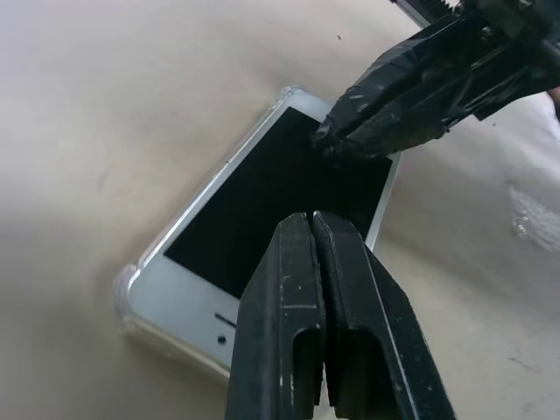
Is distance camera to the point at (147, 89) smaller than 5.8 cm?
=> No
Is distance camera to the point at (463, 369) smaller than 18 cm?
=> Yes
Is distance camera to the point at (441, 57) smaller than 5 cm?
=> No
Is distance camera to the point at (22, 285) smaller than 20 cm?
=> Yes
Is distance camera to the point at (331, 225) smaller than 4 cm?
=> No
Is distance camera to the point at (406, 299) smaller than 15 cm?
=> Yes
